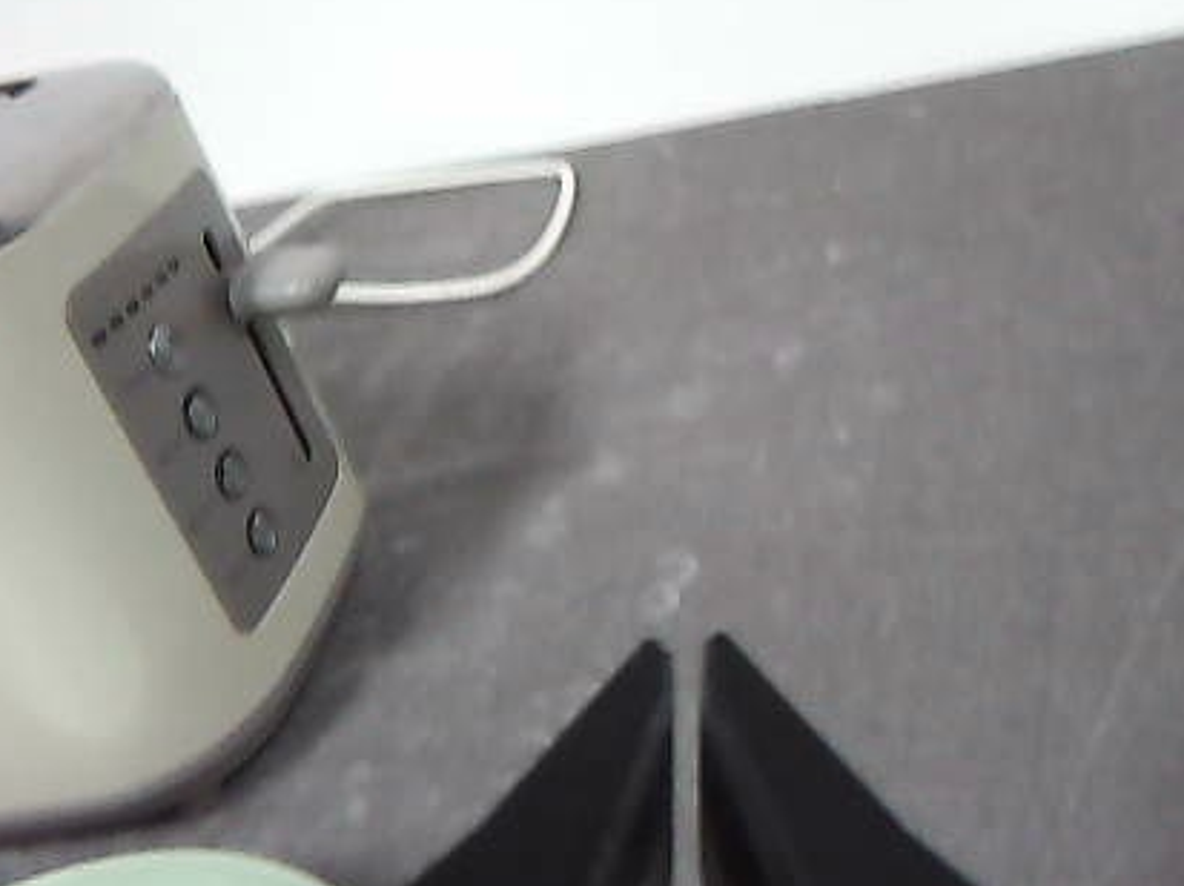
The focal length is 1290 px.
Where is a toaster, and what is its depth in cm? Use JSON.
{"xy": [55, 500], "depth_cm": 31.0}
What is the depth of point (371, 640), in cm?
41.8
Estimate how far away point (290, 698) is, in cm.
38.6
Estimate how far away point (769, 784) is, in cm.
9.1
